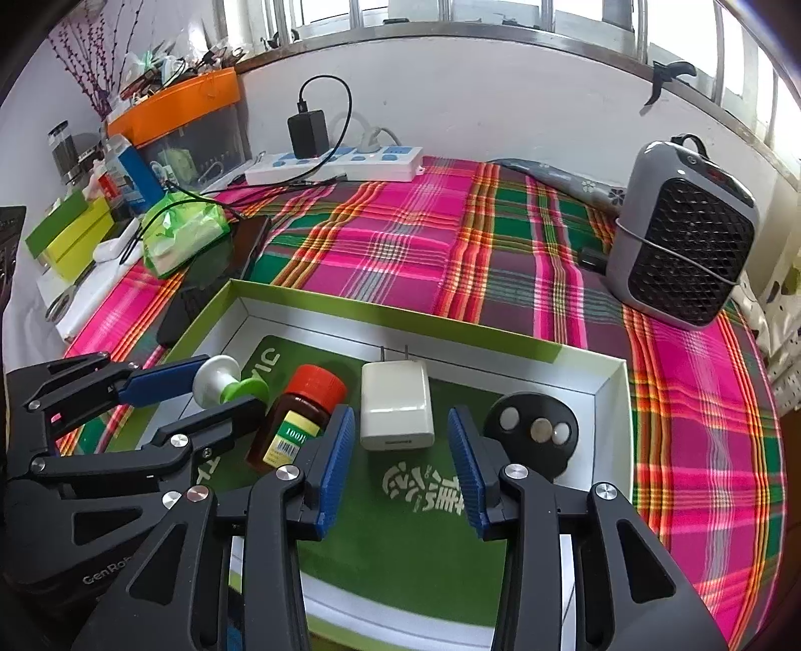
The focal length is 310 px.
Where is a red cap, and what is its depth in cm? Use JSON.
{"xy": [315, 385], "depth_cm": 13.9}
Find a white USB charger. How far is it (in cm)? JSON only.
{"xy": [396, 406], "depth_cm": 13.5}
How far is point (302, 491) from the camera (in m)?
0.07
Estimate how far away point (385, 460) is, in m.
0.14
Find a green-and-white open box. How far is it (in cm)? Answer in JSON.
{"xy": [401, 316], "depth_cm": 15.5}
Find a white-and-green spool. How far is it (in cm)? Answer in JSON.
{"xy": [226, 386], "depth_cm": 13.5}
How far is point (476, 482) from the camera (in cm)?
7.1
